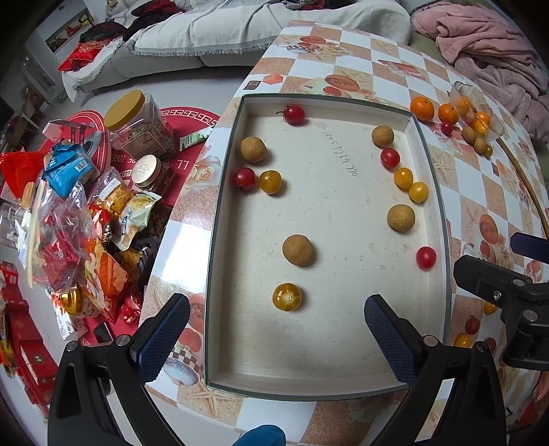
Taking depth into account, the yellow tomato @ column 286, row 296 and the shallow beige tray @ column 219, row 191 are 10.1 centimeters apart.
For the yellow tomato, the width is 2.3 centimeters.
